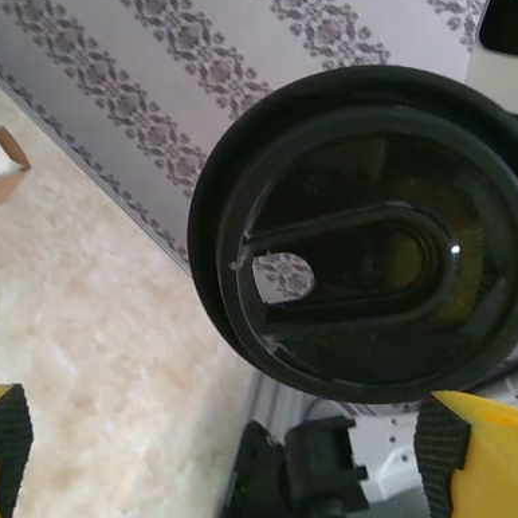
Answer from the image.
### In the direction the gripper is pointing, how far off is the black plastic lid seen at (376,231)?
approximately 3.9 cm

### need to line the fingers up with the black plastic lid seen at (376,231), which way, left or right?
right

